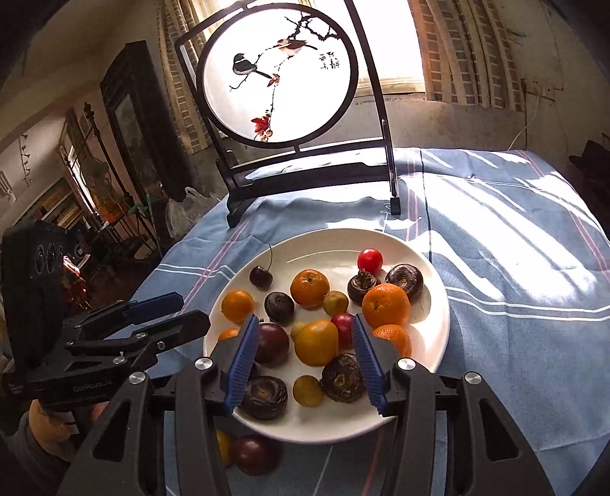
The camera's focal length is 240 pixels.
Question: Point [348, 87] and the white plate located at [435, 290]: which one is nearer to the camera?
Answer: The white plate located at [435, 290].

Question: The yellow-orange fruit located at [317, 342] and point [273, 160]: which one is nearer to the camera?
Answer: The yellow-orange fruit located at [317, 342].

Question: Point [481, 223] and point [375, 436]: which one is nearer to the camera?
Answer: Point [375, 436].

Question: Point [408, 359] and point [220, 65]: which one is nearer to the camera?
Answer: Point [408, 359].

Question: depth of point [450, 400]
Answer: About 6.2 centimeters.

